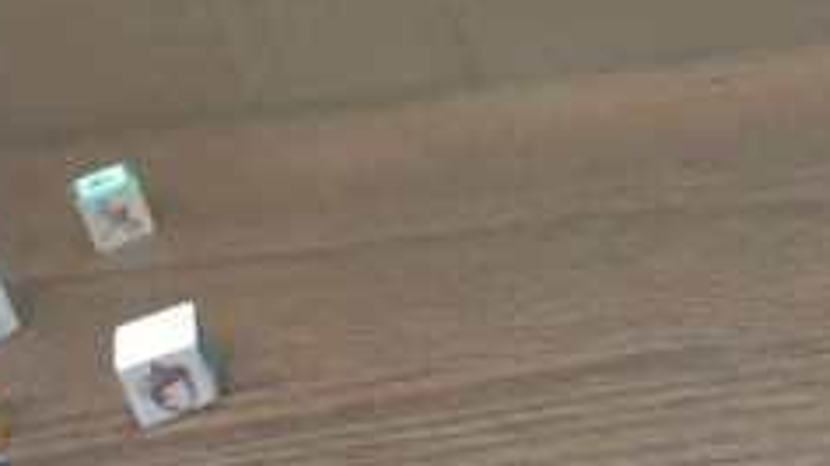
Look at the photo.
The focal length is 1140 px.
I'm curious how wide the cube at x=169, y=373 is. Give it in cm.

3.4 centimeters

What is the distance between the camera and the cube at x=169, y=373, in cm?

42.0 centimeters

